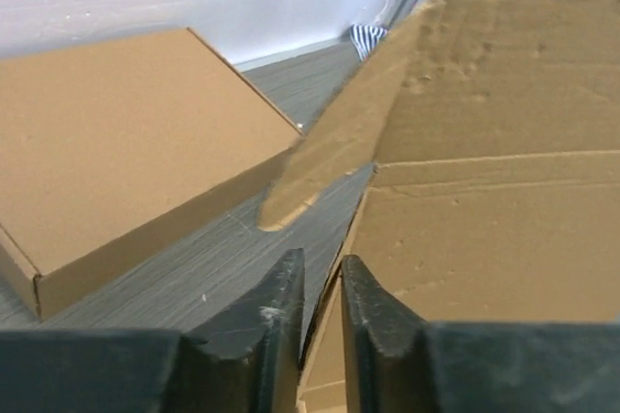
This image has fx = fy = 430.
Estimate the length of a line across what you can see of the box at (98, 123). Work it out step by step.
Physical span ≈ 18.6 cm
Opposite edges: (55, 51), (170, 242)
Span in pixels = √((170 - 55)² + (242 - 51)²) = 223 px
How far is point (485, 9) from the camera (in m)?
0.106
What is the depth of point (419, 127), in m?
0.127
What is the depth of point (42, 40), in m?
0.351
